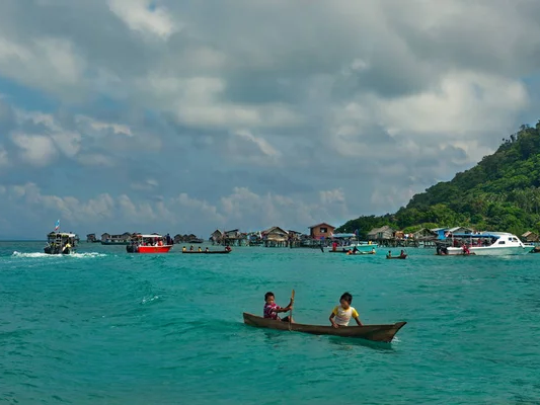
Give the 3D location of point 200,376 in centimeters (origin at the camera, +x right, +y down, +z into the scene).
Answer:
(-176, 438, 1381)

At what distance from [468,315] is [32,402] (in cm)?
1810

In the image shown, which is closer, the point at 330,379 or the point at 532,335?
the point at 330,379

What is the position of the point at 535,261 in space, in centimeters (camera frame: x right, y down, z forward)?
(3253, 727, 6680)

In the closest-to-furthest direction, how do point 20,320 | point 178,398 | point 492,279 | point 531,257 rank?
1. point 178,398
2. point 20,320
3. point 492,279
4. point 531,257

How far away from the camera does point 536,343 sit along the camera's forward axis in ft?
57.7

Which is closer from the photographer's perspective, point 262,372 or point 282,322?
point 262,372

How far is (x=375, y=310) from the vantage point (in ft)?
87.1

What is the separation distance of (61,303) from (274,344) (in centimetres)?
1544

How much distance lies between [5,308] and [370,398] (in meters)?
20.9

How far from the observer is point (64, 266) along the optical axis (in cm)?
5741

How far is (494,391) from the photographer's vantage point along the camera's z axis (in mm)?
12316

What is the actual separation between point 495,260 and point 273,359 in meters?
60.3

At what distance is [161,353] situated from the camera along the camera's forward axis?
54.1ft

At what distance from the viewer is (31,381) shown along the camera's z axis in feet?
44.5

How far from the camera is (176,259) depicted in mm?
76573

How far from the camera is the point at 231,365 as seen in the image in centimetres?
1497

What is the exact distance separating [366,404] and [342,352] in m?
4.69

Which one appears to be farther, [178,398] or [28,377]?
[28,377]

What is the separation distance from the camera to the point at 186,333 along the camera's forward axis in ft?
65.7

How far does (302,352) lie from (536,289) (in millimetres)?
24371

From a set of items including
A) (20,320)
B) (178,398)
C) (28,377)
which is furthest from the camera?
(20,320)

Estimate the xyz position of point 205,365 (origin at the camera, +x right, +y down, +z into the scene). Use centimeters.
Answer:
(-177, 444, 1498)
